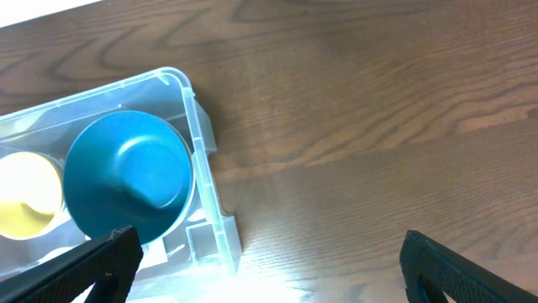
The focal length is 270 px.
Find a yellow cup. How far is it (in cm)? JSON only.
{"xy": [32, 206], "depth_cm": 40.1}
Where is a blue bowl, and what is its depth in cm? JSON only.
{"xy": [129, 176], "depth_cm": 39.6}
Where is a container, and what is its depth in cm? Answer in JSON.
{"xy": [189, 260], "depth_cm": 41.3}
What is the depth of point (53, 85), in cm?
46.0
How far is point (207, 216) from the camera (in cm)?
29.3
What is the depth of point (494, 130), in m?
0.388
